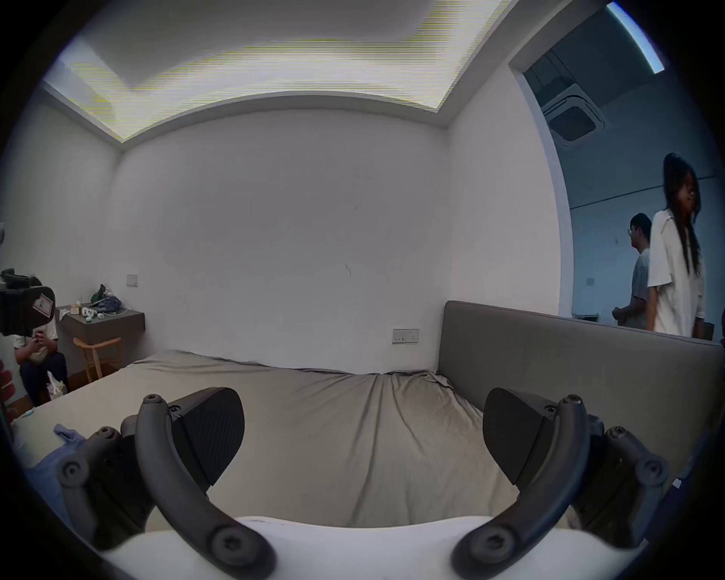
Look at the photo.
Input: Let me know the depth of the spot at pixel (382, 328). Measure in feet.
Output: 4.4ft
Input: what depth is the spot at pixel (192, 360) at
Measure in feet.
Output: 3.5ft
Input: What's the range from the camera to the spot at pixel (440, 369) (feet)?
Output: 4.2ft
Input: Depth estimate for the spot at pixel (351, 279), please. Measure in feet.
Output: 4.3ft
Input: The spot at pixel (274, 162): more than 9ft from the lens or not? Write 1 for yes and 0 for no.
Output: 0
